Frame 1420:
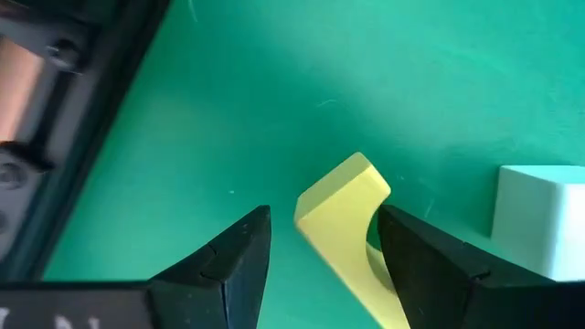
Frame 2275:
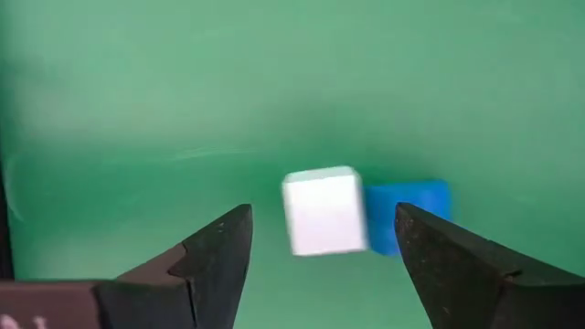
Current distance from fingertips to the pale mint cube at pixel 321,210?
9 millimetres
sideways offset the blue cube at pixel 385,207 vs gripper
29 millimetres to the right
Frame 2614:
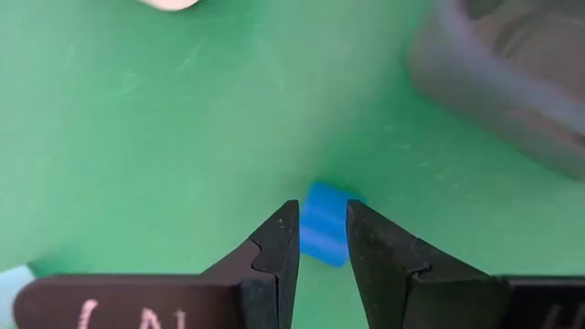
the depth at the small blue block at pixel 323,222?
136 millimetres
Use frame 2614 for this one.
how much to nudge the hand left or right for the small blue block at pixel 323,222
3 millimetres to the right
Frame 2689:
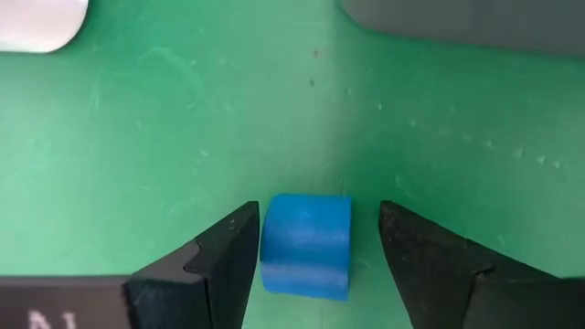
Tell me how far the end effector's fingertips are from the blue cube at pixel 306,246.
18 millimetres
